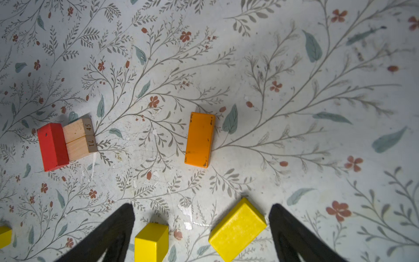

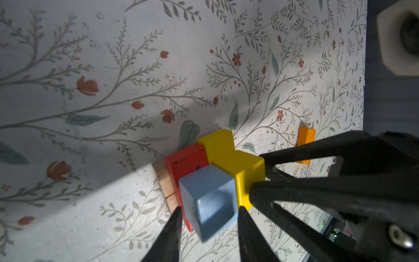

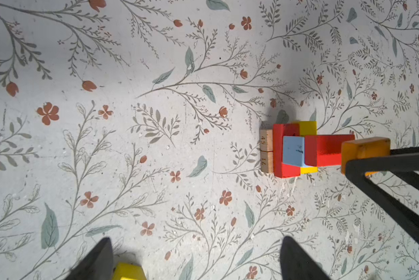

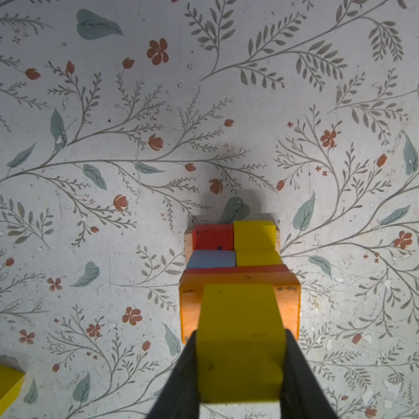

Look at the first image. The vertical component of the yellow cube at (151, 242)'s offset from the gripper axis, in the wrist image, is 3.8 inches down.
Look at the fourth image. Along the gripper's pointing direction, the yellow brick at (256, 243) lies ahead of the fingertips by 3.1 inches.
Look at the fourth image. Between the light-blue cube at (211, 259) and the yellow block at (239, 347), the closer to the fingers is the yellow block.
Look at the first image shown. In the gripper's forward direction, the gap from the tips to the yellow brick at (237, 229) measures 1.3 inches.
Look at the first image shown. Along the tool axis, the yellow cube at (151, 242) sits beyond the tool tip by 1.3 inches.
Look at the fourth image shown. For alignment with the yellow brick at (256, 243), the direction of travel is right.
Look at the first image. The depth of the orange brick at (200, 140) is 6.7 inches.
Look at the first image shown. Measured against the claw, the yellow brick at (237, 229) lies right.
